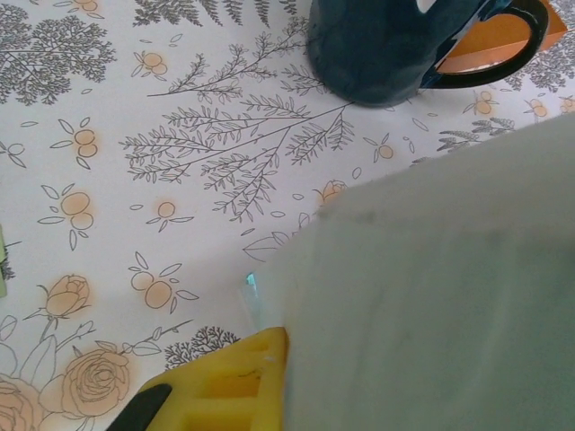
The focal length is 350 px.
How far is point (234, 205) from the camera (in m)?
0.186
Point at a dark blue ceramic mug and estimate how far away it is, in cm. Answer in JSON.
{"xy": [375, 51], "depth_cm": 17.9}
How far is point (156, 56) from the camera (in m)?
0.206
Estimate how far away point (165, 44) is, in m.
0.210
